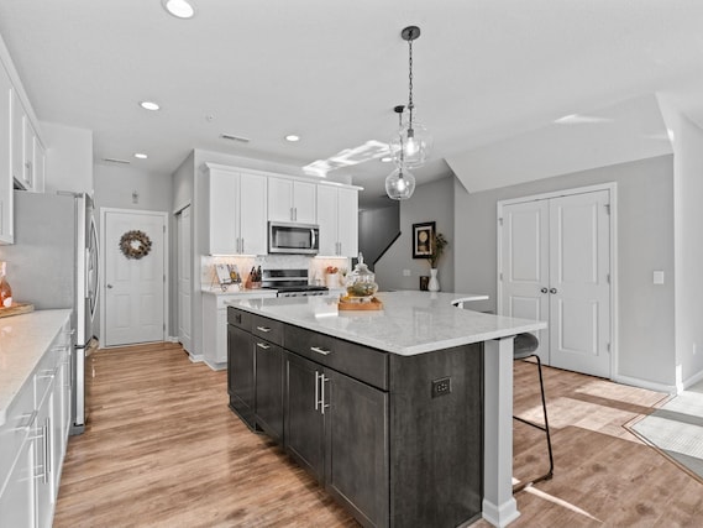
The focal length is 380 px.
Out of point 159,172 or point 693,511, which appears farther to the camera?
point 159,172

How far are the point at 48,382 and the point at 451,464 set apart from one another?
5.86 feet

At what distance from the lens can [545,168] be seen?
4610 mm

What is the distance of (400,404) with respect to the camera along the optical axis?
5.07 feet

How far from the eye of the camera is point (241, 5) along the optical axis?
2157 millimetres

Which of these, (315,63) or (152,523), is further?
(315,63)

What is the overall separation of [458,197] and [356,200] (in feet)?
5.17

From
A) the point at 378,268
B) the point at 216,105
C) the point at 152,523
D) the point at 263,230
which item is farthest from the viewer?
the point at 378,268

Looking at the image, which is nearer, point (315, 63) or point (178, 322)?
point (315, 63)

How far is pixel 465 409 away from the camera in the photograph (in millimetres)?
1772

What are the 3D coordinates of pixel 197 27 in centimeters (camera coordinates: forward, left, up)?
(235, 98, 149)

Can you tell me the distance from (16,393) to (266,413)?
5.68 feet

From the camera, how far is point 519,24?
2.39m

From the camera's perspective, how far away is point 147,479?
2.15 metres

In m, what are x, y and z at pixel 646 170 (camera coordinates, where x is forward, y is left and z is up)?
(3.94, -2.97, 0.95)

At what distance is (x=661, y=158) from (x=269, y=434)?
4401 mm

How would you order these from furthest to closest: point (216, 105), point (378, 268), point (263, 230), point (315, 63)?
point (378, 268) → point (263, 230) → point (216, 105) → point (315, 63)

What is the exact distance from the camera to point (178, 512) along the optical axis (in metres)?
1.87

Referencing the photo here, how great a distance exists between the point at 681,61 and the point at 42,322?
462 cm

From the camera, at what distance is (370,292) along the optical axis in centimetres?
258

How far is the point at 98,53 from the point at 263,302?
7.04ft

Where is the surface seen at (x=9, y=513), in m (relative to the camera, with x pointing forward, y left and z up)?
(0.97, 0.91, -0.66)

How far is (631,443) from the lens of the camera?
2.72 meters
